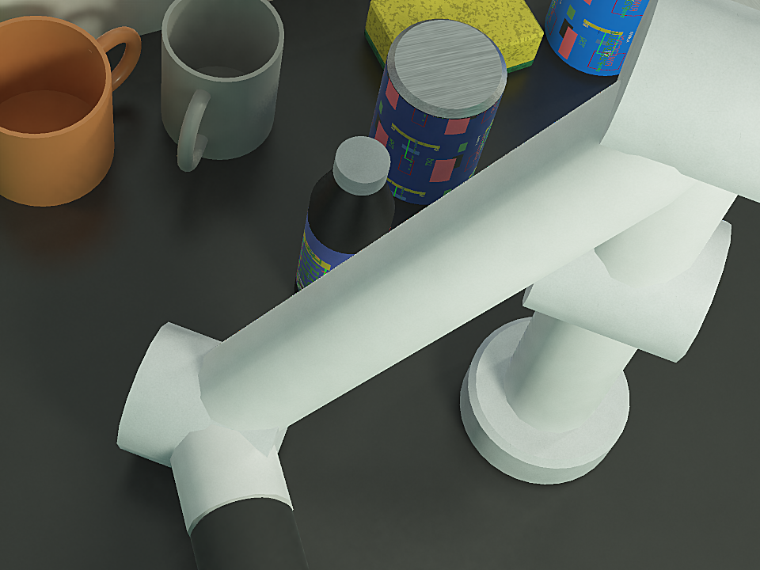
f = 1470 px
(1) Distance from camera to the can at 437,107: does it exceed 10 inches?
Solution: yep
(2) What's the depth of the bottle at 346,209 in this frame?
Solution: 31.9 inches
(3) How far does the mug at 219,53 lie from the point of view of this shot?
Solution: 38.6 inches
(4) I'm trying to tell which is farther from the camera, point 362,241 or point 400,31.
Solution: point 400,31
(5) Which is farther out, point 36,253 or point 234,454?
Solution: point 36,253
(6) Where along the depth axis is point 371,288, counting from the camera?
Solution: 28.0 inches
